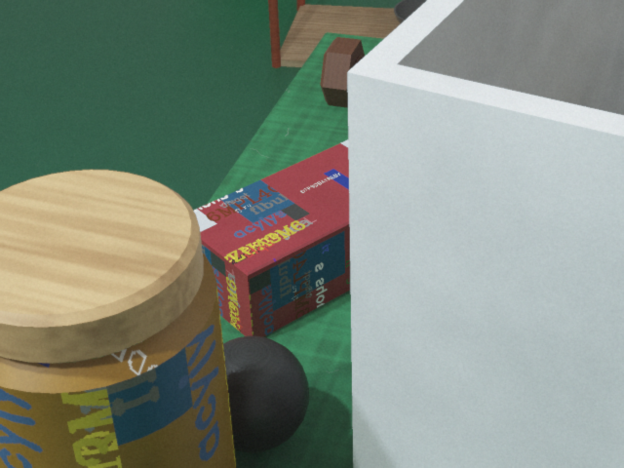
The z-distance from the camera to the spot at pixel (473, 308) is twenty-seven centimetres.
The distance between the camera and the ball at (263, 393) comes out to thirty-six centimetres.
Depth-wise, the spot at pixel (366, 335) exceeds the spot at pixel (591, 124) by seven centimetres.
Comparing the spot at pixel (284, 401) with the spot at pixel (617, 101), the nearer to the camera is the spot at pixel (284, 401).
